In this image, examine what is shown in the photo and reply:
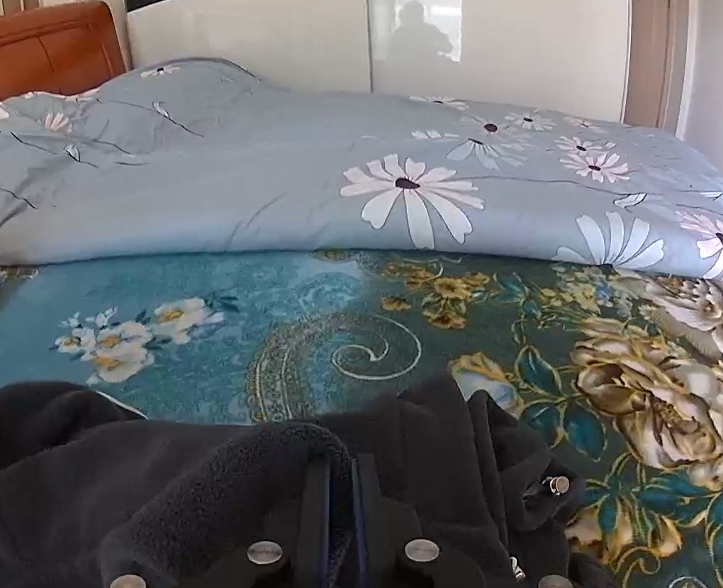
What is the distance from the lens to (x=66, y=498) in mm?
123

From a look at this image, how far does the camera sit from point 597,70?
138.5cm

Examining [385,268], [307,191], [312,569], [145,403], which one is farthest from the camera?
[307,191]

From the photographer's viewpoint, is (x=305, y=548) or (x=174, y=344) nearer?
(x=305, y=548)

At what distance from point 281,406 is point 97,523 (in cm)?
22.8

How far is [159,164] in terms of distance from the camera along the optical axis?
776mm

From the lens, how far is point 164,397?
1.162ft

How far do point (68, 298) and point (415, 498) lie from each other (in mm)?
556

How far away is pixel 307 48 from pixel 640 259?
1.529m

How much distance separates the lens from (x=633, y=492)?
247 mm

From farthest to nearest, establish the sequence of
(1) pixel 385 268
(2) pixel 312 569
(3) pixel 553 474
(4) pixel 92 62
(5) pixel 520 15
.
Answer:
(5) pixel 520 15, (4) pixel 92 62, (1) pixel 385 268, (3) pixel 553 474, (2) pixel 312 569

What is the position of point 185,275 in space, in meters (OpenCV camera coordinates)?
(-0.226, -0.028, 0.531)

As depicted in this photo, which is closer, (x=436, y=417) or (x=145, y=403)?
(x=436, y=417)

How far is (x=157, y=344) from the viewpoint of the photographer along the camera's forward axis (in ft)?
1.379

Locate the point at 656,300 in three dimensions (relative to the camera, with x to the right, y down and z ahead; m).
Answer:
(0.362, -0.006, 0.445)

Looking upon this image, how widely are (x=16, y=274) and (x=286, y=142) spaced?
0.567 meters

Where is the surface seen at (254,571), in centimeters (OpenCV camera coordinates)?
(-1.7, 4.5, 5.9)

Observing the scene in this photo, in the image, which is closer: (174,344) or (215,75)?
(174,344)

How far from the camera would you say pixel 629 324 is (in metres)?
0.410

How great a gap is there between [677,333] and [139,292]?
0.652 meters

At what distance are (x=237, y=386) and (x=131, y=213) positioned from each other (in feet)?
1.313

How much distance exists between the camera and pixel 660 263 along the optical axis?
473 millimetres

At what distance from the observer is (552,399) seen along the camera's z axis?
0.329 m
